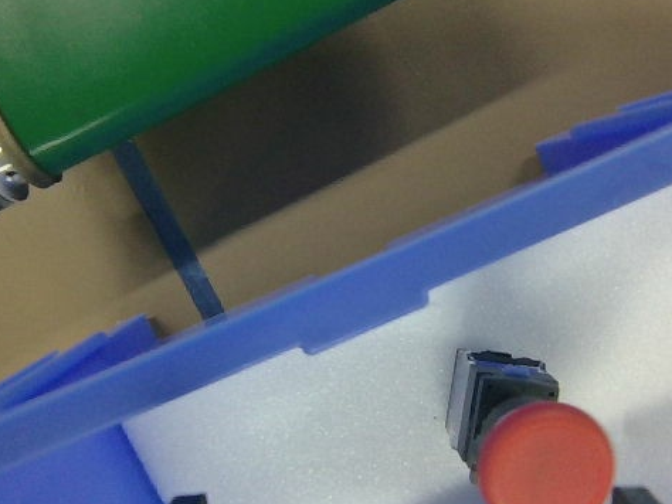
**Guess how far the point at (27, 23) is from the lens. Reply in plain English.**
The point at (27, 23) has a depth from the camera of 7.9 inches.

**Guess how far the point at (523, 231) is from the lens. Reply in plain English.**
The point at (523, 231) has a depth from the camera of 5.5 inches.

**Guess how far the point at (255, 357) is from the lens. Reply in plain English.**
The point at (255, 357) has a depth from the camera of 5.7 inches.

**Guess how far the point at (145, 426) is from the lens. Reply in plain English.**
The point at (145, 426) has a depth from the camera of 10.3 inches.

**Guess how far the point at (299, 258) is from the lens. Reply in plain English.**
The point at (299, 258) has a depth from the camera of 11.0 inches.

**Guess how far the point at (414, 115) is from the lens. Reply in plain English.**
The point at (414, 115) has a depth from the camera of 10.8 inches.

